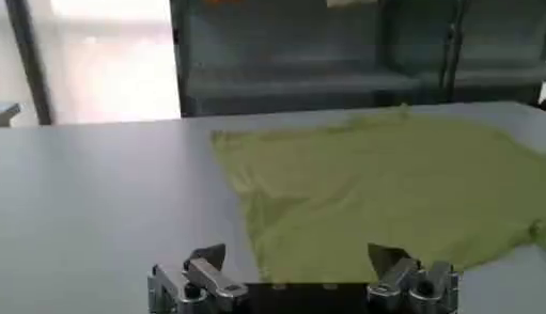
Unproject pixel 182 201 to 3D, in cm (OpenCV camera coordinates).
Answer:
(-10.9, 5.4, 42.6)

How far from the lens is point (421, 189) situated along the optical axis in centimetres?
45.1

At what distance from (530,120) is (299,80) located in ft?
2.513

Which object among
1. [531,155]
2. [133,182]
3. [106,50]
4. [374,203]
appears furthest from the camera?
[106,50]

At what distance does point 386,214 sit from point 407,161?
0.533ft

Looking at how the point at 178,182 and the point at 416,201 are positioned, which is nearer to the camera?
the point at 416,201

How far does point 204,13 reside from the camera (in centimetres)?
146.4

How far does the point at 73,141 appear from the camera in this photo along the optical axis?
59.8 centimetres

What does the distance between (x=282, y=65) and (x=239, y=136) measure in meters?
0.994

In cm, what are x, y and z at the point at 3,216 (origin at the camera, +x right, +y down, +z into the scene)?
(-30.1, 6.6, 39.3)

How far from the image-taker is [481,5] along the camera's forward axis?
1.711m

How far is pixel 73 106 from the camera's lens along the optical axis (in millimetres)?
1720

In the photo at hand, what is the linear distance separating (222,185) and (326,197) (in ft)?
0.444

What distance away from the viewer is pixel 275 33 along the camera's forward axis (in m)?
1.554

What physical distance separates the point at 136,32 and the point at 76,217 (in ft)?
4.754

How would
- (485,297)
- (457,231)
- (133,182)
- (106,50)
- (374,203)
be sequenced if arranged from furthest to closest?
(106,50) > (133,182) > (374,203) > (457,231) > (485,297)

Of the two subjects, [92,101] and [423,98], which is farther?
[92,101]

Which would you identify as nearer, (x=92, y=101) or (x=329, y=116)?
(x=329, y=116)

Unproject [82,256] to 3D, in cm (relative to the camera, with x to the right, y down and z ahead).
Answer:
(-18.0, 9.5, 33.2)

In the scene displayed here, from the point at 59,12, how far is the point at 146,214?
5.157 ft

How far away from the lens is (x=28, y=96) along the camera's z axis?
168.5cm

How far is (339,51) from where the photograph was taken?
1648mm

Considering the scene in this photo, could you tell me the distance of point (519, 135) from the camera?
2.136 feet
